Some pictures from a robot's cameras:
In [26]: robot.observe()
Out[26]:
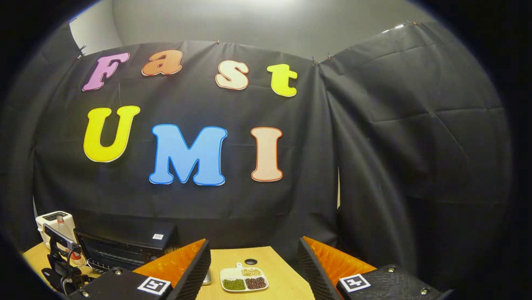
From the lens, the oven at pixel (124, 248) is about 273 millimetres away.
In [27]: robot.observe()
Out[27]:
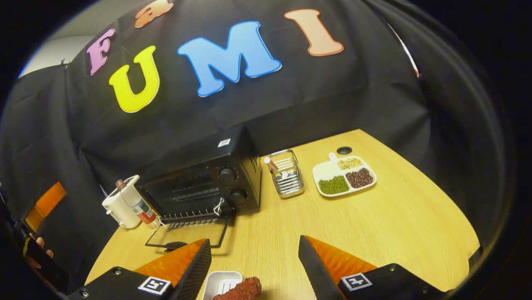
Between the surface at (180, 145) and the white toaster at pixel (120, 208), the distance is 403 millimetres.
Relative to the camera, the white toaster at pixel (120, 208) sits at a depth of 445 millimetres.
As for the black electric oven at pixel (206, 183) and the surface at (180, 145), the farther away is the surface at (180, 145).
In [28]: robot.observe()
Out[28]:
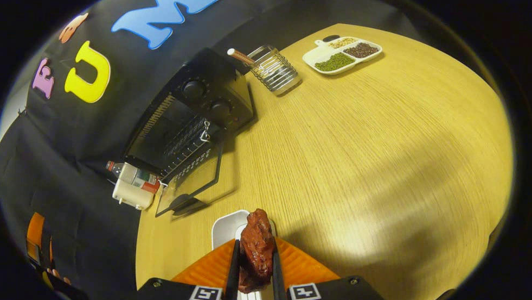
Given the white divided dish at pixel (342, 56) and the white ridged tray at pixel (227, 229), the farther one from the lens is the white divided dish.
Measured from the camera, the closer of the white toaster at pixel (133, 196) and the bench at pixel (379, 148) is the bench.
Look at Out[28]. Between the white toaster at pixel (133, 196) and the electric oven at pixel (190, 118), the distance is 399 millimetres.
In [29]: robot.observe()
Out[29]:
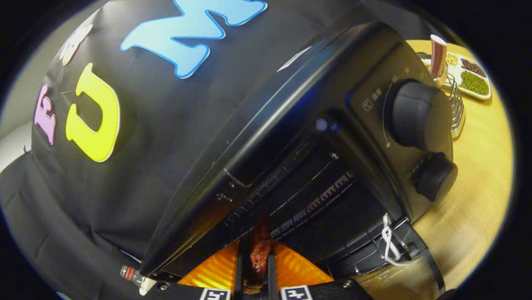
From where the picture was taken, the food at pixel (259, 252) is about 96 millimetres away.
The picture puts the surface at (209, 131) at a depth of 427 millimetres.
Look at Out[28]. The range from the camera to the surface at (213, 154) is 308 millimetres.
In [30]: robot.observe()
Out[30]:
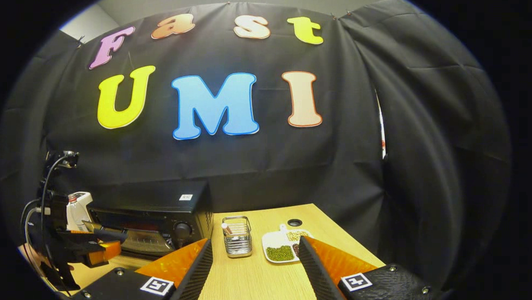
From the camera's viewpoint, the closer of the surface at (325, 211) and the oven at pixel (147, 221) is the oven at pixel (147, 221).
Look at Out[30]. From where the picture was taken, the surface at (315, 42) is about 722 millimetres away.
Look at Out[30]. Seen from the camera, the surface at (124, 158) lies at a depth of 568 millimetres.
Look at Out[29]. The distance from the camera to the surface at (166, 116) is 395 millimetres.
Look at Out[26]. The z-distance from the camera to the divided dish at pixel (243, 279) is 392 millimetres.
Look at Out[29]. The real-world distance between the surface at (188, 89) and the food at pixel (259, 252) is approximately 409 millimetres.
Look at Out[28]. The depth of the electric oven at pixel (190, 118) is 433 millimetres.
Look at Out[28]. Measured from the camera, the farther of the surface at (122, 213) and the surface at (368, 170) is the surface at (122, 213).
